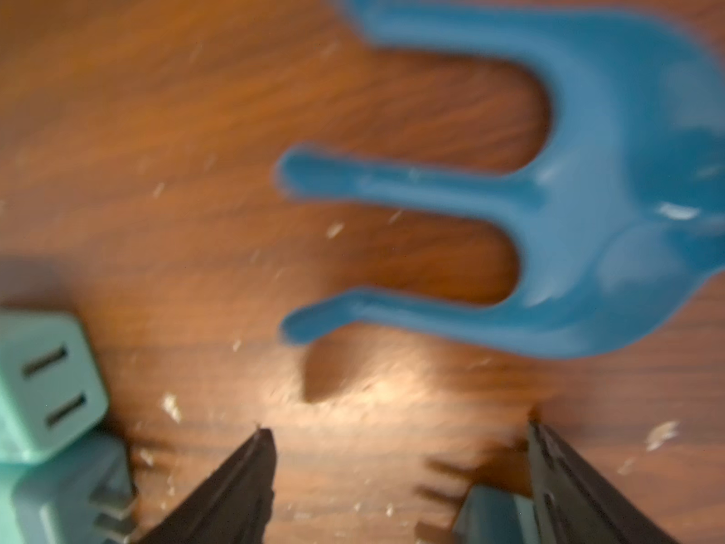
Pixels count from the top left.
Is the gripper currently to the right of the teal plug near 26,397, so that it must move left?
Yes

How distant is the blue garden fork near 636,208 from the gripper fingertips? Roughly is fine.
9 cm

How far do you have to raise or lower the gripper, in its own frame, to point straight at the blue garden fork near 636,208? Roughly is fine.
Up by 7 cm

